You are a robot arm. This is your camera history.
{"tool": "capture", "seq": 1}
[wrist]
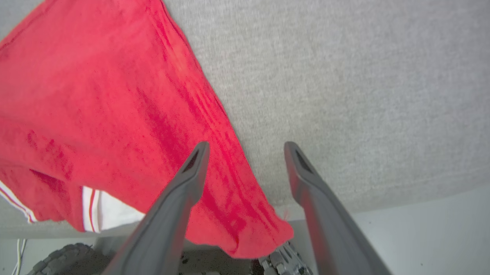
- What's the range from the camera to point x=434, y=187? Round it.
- 15 cm
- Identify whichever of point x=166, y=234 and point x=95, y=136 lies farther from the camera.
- point x=95, y=136
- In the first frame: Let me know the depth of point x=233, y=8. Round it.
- 16 cm
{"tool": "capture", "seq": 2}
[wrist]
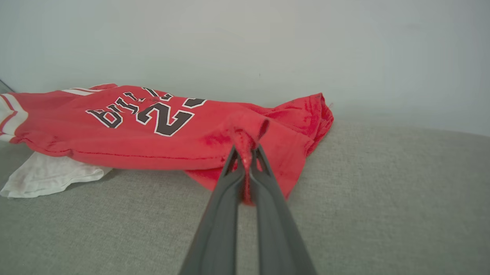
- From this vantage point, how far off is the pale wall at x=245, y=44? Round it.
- 36 cm
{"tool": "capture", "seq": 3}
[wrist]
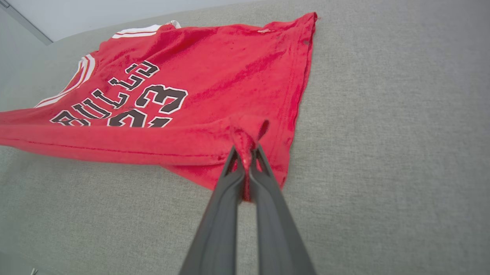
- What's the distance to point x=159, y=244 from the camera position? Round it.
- 19 cm
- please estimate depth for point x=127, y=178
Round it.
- 22 cm
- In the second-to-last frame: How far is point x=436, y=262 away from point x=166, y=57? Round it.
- 51 cm
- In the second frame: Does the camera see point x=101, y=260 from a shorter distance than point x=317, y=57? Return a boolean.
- true
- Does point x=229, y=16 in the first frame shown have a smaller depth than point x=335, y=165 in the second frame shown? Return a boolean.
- true
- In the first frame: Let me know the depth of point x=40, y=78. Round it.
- 17 cm
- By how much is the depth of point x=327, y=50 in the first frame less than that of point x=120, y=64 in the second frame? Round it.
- 30 cm
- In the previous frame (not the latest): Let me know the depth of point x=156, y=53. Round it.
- 41 cm
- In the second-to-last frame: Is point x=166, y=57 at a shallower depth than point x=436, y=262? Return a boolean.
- false
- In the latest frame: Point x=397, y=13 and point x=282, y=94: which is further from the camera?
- point x=397, y=13
